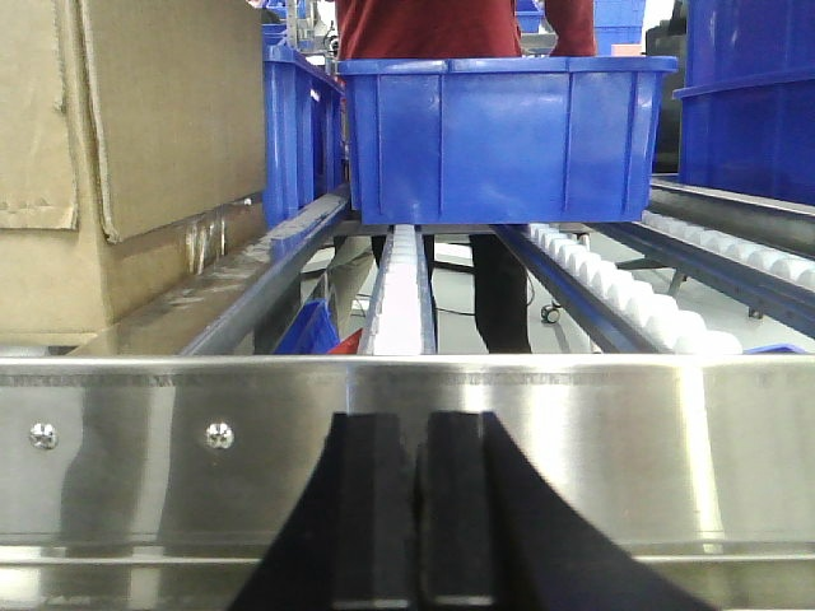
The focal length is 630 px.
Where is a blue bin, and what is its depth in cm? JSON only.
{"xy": [503, 134], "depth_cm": 70.6}
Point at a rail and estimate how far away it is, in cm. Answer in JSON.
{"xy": [611, 446], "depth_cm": 21.2}
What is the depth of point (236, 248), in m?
0.496
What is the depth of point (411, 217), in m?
0.737
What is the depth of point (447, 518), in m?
0.086
